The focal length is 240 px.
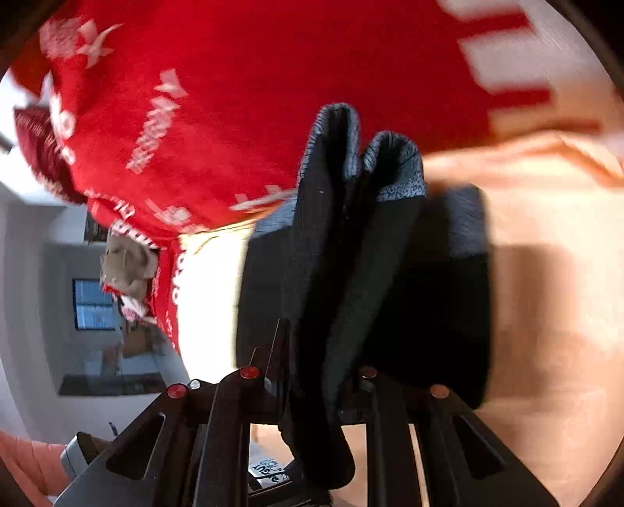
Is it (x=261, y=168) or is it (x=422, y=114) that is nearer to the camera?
(x=422, y=114)

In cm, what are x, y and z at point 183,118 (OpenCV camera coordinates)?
(-13.6, -16.3, 20.3)

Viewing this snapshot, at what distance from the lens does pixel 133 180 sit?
40.1 centimetres

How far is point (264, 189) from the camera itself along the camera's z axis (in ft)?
0.947

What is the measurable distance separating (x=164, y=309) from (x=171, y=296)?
0.772ft

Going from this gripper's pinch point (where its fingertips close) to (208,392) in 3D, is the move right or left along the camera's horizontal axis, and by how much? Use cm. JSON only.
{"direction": "left", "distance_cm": 3.4}

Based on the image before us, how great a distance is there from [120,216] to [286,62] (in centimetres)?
106.1

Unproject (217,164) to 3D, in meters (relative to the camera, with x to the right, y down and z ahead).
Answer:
(-0.114, -0.128, 0.272)

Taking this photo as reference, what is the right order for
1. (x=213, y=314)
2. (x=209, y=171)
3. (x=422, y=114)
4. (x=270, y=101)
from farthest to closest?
(x=213, y=314)
(x=209, y=171)
(x=270, y=101)
(x=422, y=114)

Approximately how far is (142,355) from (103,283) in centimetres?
330.1

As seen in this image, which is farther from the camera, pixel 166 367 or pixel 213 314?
pixel 166 367

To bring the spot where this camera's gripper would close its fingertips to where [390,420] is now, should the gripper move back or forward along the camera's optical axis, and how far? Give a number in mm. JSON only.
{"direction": "back", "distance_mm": 74}

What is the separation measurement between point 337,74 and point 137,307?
174.8 cm

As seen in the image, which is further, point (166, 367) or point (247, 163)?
point (166, 367)

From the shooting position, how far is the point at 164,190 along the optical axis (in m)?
0.399

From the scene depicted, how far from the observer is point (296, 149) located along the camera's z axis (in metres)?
0.205

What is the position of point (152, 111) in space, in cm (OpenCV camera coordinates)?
(-18.5, -18.4, 19.8)

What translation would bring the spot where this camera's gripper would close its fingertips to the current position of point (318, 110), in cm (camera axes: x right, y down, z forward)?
(0.8, -15.4, 2.5)

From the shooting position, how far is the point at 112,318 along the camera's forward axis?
11.352ft

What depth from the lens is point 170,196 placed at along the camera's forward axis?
0.414 metres

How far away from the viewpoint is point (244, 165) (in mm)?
257

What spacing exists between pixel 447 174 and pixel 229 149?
0.736 ft

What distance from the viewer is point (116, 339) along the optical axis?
3362 mm

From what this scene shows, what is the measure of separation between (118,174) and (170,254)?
0.697 meters

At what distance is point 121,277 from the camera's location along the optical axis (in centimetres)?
119.8

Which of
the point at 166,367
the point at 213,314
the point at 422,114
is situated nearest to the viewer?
the point at 422,114

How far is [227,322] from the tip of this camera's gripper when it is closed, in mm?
382
